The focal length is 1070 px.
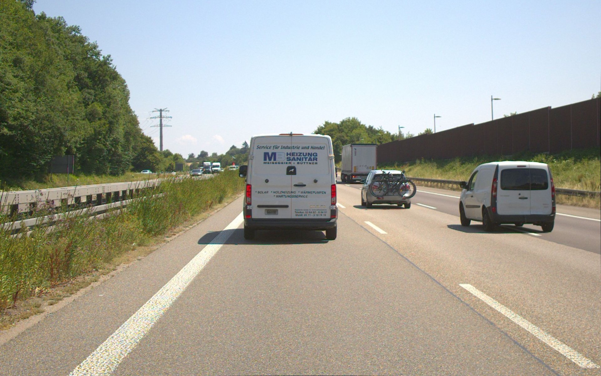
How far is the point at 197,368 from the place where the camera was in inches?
331

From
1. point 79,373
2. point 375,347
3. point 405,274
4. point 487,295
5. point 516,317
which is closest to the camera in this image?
point 79,373

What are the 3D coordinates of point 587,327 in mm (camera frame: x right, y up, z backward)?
(2878, -1421, -10694)

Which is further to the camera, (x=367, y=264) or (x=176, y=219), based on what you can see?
(x=176, y=219)

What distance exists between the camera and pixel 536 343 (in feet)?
31.7

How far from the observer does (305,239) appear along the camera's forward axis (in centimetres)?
2337

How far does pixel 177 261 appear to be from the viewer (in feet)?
58.1

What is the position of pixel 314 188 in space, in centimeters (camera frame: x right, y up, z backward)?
(31, -9, -2124)

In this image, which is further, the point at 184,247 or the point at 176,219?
the point at 176,219

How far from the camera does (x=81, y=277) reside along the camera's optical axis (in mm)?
14867

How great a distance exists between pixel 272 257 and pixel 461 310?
7.26m

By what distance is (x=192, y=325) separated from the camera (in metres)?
10.7

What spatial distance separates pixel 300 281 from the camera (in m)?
14.9

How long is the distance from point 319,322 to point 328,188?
1058cm

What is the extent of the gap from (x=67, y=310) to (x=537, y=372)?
574 centimetres

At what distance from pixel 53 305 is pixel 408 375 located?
18.5 ft

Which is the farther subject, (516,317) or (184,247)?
(184,247)

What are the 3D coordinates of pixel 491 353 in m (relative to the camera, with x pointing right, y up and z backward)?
(1.63, -1.42, -9.08)

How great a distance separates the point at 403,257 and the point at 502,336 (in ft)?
29.4

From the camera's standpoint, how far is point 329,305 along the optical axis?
12294 mm

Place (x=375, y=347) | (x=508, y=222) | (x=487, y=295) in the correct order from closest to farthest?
(x=375, y=347) → (x=487, y=295) → (x=508, y=222)

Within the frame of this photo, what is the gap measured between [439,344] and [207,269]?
7.43 meters

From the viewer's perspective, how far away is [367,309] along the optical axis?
11891mm
